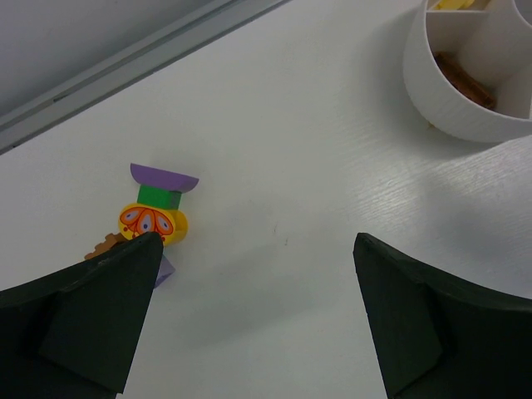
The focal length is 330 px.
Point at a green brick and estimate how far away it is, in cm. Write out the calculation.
Pixel: (161, 199)
Edge pixels: (139, 194), (179, 202)
Apparent span = √((179 − 139)² + (202 − 194)²) = 41 px
Real span ≈ 4.0 cm
Distance from the camera = focal length × real span ÷ apparent span = 330 × 4.0 ÷ 41 = 32.2 cm
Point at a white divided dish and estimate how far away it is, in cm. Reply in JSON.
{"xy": [488, 36], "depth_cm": 22.4}
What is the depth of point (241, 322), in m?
0.336
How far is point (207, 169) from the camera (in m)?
0.349
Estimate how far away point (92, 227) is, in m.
0.370
